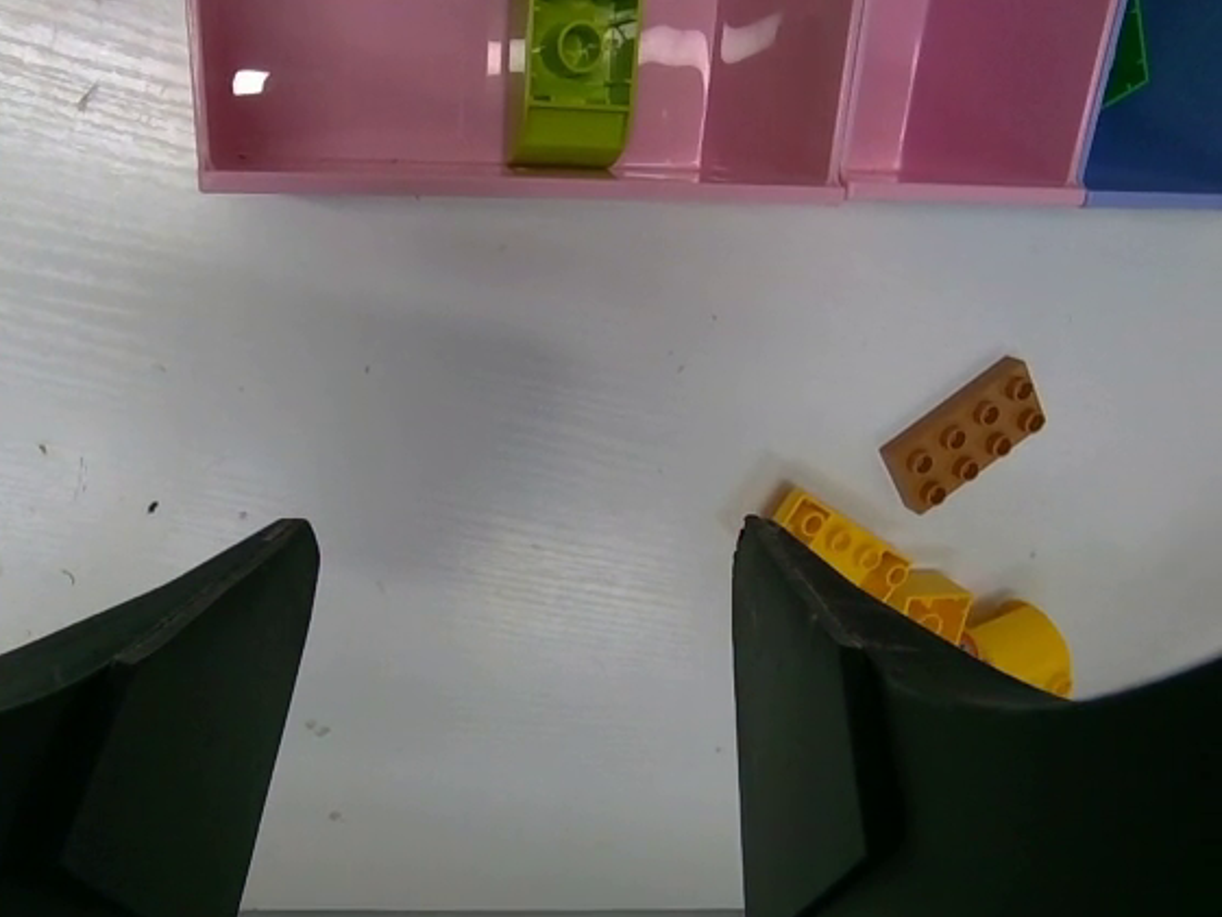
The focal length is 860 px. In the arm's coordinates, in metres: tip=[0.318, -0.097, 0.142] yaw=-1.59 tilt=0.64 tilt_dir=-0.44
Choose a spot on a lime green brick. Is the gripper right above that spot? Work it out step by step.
Lime green brick: pixel (580, 27)
Where the gripper would land: (387, 381)
Error right in the picture ~ 0.052 m
Error up in the picture ~ 0.100 m
Picture right, in the arm's axes = (cos(yaw), sin(yaw)) = (cos(-1.59), sin(-1.59)) = (-0.019, -1.000)
Picture up, in the arm's axes = (-sin(yaw), cos(yaw)) = (1.000, -0.019)
Move = error right * picture right + error up * picture up = 0.052 * (-0.019, -1.000) + 0.100 * (1.000, -0.019) = (0.099, -0.054) m
Goal = tip + move = (0.318, -0.097) + (0.099, -0.054) = (0.417, -0.151) m
Distance to move = sqrt(0.099**2 + (-0.054)**2) = 0.113 m
Lined up (within 0.02 m)? 0.113 >= 0.02, so no
